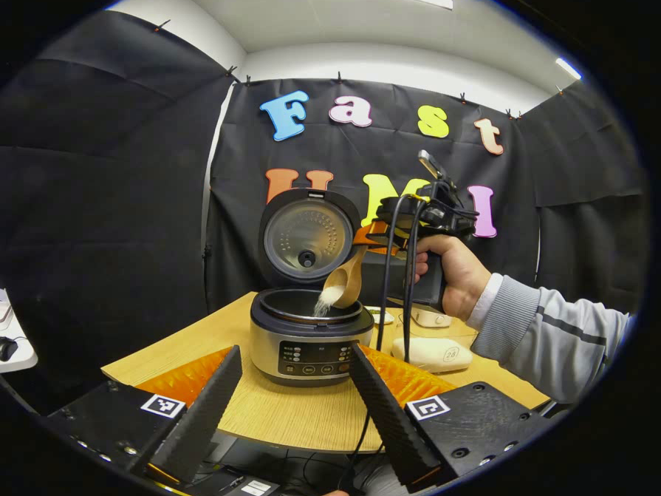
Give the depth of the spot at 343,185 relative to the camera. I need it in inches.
Depth: 40.3 inches.
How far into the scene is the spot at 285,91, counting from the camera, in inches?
39.5 inches from the camera.
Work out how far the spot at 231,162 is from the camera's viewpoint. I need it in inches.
Approximately 39.3 inches.
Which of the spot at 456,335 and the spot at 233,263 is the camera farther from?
Farther: the spot at 233,263
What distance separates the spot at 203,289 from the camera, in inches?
About 40.2 inches from the camera.
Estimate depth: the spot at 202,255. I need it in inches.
Maybe 39.8 inches.
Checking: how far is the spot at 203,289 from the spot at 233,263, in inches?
Straight line: 8.9 inches.
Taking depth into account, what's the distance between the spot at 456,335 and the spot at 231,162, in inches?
About 48.1 inches, straight-line.
